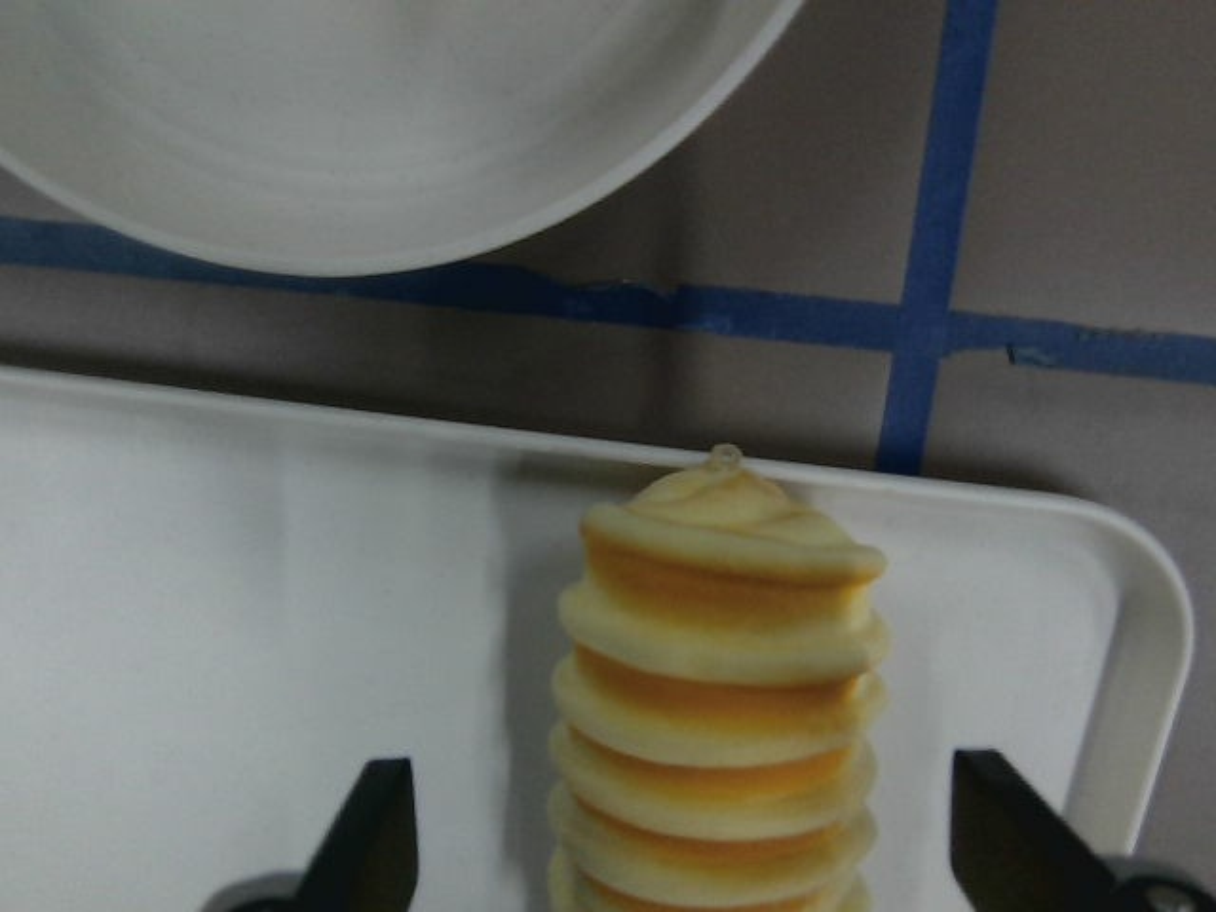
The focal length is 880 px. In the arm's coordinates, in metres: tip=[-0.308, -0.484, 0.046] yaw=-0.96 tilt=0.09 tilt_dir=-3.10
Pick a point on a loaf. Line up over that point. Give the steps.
Loaf: pixel (722, 684)
Where the gripper would land: (678, 780)
Error right in the image ≈ 0.007 m
Error up in the image ≈ 0.019 m
Image right, in the arm's axes = (cos(yaw), sin(yaw)) = (cos(-0.96), sin(-0.96)) = (0.574, -0.819)
Image up, in the arm's axes = (-sin(yaw), cos(yaw)) = (0.819, 0.574)
Move = error right · image right + error up · image up = 0.007 · (0.574, -0.819) + 0.019 · (0.819, 0.574) = (0.020, 0.005) m
New position = tip + move = (-0.308, -0.484) + (0.020, 0.005) = (-0.288, -0.479) m
Distance to move = √(0.020² + 0.005²) = 0.021 m
Lined up already (within 0.02 m)? 0.021 ≥ 0.02, so no
